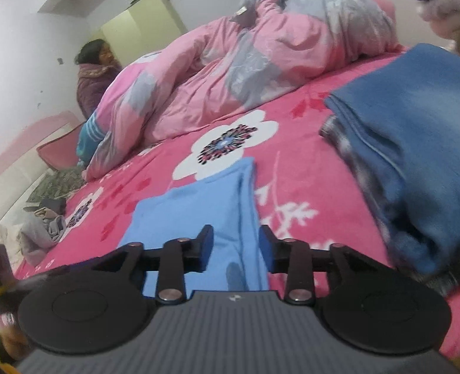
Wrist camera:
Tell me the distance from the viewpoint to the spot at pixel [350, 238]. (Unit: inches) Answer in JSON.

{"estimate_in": 6.0}

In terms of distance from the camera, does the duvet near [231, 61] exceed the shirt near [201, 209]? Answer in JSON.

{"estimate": true}

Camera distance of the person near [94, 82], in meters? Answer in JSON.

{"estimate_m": 0.999}

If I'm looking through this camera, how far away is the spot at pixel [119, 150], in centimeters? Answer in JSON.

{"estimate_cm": 79.8}

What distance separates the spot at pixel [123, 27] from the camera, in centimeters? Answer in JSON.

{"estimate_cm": 167.0}

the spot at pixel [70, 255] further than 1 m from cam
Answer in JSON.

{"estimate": false}

